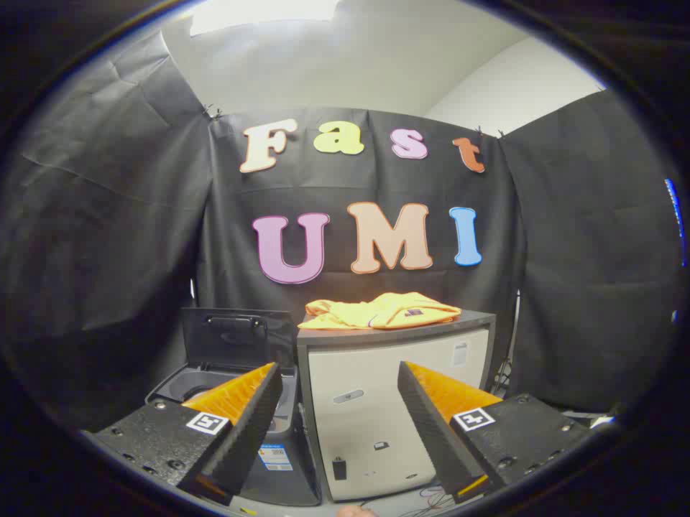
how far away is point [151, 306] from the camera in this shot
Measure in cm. Somewhere near 54.1 cm.
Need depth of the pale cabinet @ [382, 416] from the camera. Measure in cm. The pale cabinet @ [382, 416] sits about 35.2 cm away.
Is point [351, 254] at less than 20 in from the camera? no
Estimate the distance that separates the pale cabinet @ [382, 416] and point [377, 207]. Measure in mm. I'd say 809 mm.
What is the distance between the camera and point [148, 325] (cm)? Somewhere near 52.1 cm.
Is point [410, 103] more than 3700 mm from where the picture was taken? no
